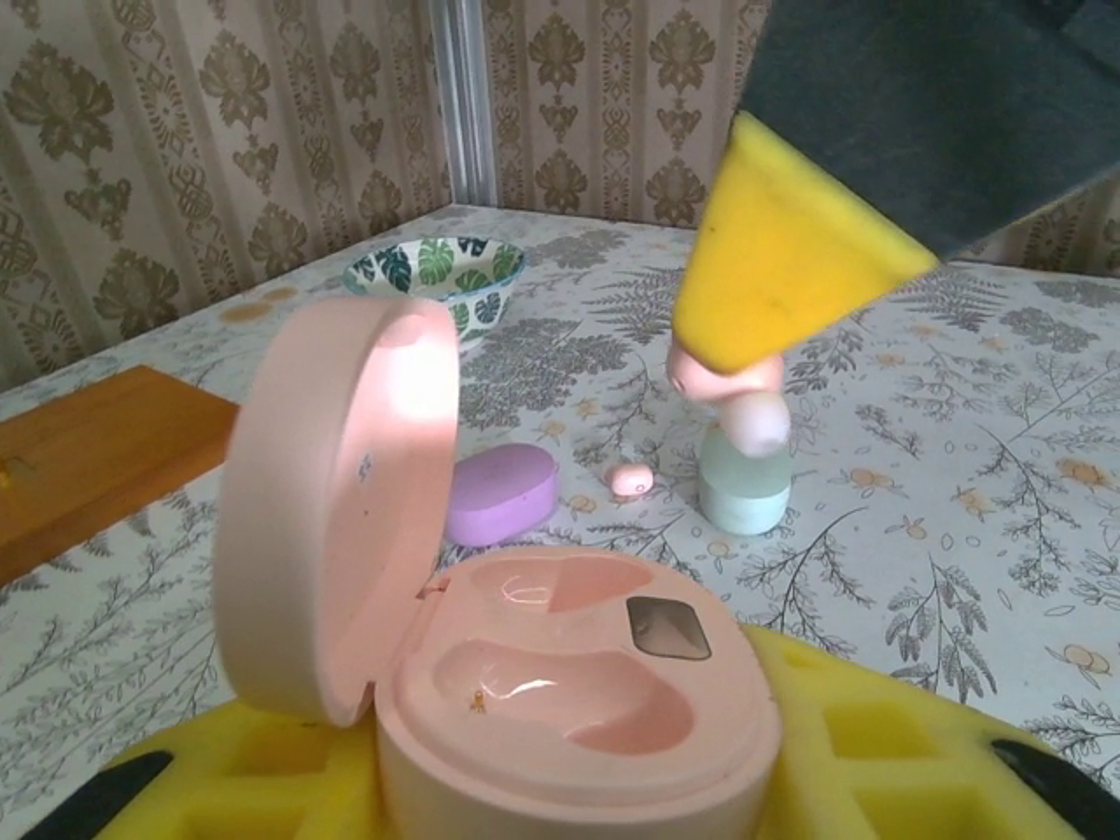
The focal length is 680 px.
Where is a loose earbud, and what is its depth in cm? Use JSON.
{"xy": [629, 478], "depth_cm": 32.3}
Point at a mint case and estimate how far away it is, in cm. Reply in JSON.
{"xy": [744, 489], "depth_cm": 29.2}
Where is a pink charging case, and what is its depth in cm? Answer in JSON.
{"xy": [578, 702], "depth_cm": 6.7}
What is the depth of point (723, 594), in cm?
27.5
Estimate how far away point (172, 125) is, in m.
0.521
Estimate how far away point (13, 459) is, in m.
0.345
